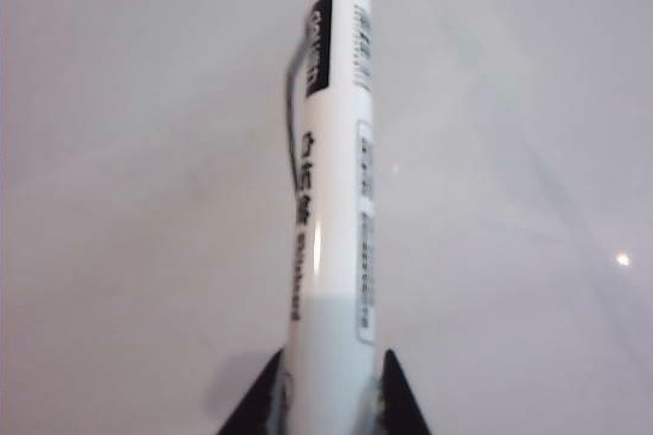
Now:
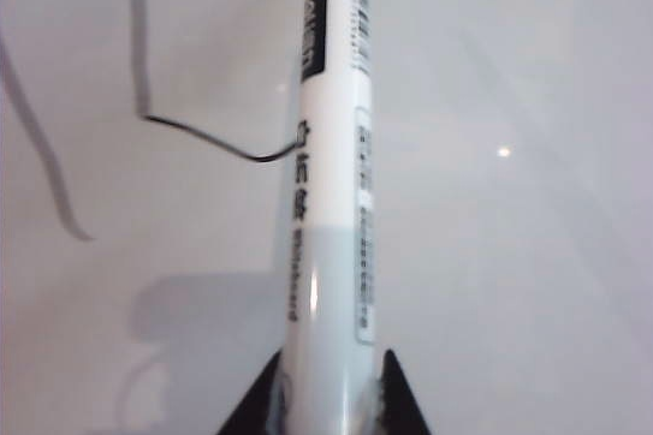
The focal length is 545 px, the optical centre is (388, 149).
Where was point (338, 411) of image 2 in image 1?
moved
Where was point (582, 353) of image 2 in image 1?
out of view
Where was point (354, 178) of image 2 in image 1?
moved
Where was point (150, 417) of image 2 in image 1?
out of view
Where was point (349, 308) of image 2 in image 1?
moved
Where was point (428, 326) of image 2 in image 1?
out of view
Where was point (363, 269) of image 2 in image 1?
moved
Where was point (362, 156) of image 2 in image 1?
moved
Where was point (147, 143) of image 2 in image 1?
hidden
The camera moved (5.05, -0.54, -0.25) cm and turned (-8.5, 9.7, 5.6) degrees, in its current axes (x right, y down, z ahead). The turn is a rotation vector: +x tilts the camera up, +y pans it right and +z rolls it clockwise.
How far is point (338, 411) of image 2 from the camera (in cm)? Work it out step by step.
In image 1: it moved, so can't triangulate
Depth ~ 8.0 cm
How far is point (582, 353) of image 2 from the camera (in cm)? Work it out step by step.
In image 1: out of view, so can't triangulate
Depth ~ 24.9 cm
